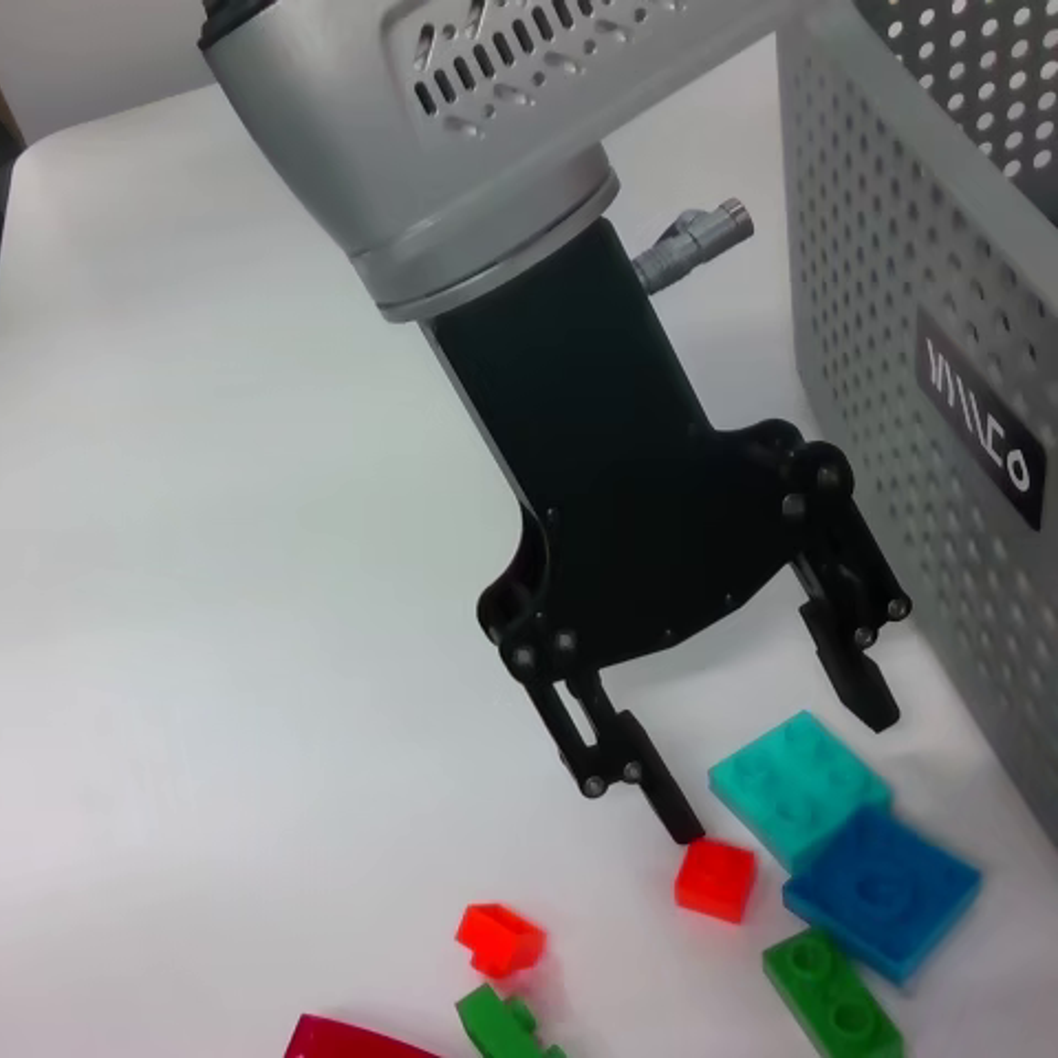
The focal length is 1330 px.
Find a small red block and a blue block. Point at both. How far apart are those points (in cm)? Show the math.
Small red block: pixel (713, 882), depth: about 32.1 cm
Blue block: pixel (878, 887), depth: about 30.8 cm
Difference in the image plane: about 3.4 cm
Depth difference = 32.1 - 30.8 = 1.3 cm
Distance = sqrt(difference in the image plane^2 + depth difference^2) = sqrt(3.4^2 + 1.3^2) = 3.6 cm
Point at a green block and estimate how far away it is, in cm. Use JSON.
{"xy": [816, 979], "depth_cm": 29.7}
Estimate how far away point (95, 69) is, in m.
0.75
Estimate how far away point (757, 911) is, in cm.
32.2
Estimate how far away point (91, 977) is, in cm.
35.8
